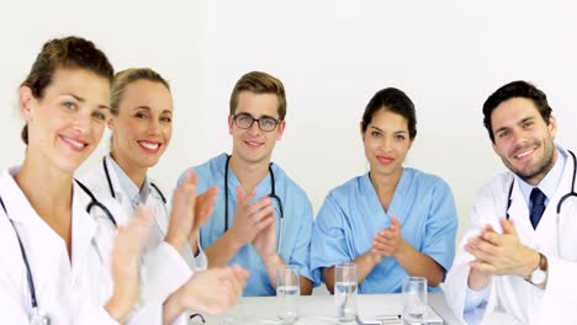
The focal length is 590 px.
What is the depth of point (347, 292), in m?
1.720
